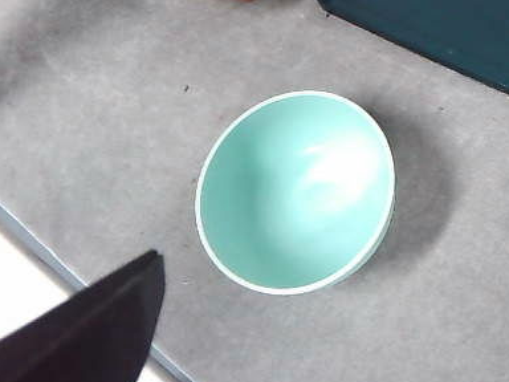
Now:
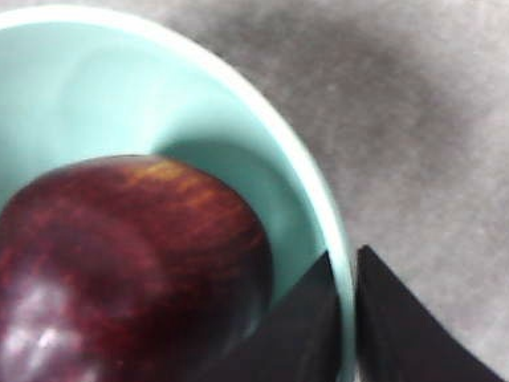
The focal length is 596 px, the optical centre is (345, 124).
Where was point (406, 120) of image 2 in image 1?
[413, 155]
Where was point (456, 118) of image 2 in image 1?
[433, 153]
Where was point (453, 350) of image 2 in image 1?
on the gripper
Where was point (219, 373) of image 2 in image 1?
on the gripper
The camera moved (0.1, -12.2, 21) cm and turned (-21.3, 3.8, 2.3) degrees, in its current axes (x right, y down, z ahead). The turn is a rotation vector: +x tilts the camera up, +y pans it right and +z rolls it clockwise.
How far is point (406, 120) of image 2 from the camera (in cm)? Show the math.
In image 1: (413, 155)
Lens distortion: small
Without the rotation = (413, 155) rotated by (21.3, -3.8, -2.3) degrees = (372, -75)
Disparity in y = -75 - 120 = -195 px
Pixels from centre = -75 - 124 = -199 px
Depth = (focal length * move down - pixels from centre * move ahead) / disparity = (596 * (-12.2) - (-199) * 21) / (-195) = (-7271.2 - (-4179)) / (-195) = -3092.2 / (-195) = 15.9 cm
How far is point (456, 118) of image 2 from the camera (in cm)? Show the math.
In image 1: (433, 153)
Lens distortion: small
Without the rotation = (433, 153) rotated by (21.3, -3.8, -2.3) degrees = (393, -78)
Disparity in y = -78 - 118 = -196 px
Pixels from centre = -78 - 124 = -202 px
Depth = (focal length * move down - pixels from centre * move ahead) / disparity = (596 * (-12.2) - (-202) * 21) / (-196) = (-7271.2 - (-4242)) / (-196) = -3029.2 / (-196) = 15.5 cm
